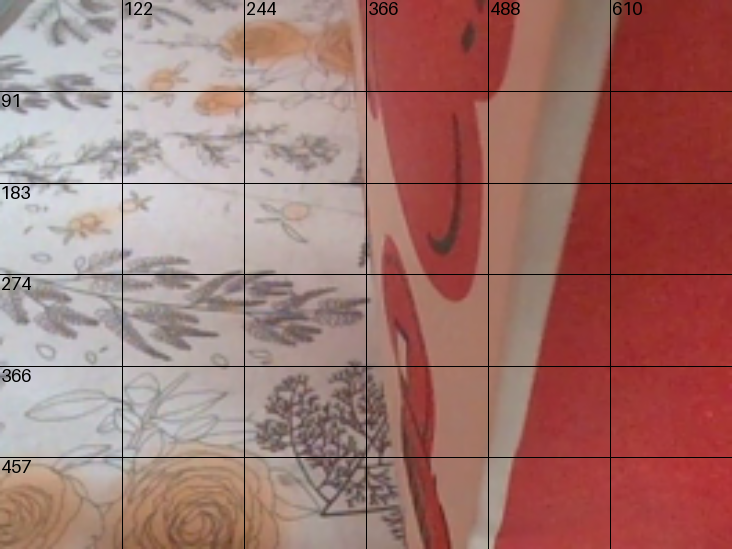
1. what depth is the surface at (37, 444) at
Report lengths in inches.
7.8 inches
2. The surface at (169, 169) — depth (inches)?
10.6 inches
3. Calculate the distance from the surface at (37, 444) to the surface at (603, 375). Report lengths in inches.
6.5 inches
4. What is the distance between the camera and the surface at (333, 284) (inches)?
9.1 inches
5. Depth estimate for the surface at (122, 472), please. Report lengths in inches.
7.5 inches
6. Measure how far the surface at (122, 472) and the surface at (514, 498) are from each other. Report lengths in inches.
5.3 inches
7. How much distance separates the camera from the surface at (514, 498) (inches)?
3.2 inches
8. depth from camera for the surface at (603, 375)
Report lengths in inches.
2.8 inches
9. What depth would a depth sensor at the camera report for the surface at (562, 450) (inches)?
3.0 inches
